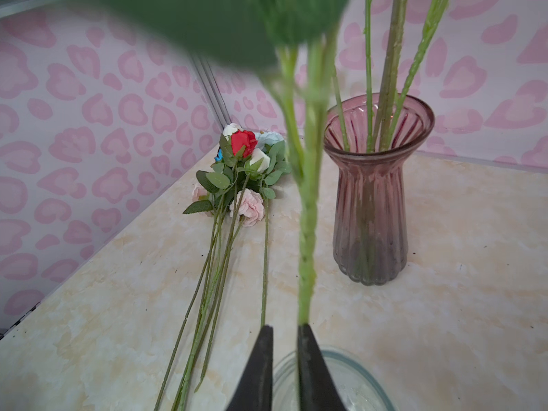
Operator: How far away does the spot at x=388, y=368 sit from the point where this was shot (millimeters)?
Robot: 253
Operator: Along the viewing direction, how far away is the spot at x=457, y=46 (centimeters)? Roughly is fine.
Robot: 35
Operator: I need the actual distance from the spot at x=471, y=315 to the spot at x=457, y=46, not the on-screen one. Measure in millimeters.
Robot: 368
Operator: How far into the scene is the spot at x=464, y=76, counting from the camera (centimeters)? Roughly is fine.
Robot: 36
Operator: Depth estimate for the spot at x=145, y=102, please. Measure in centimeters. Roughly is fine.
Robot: 62
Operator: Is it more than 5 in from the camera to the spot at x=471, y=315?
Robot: yes
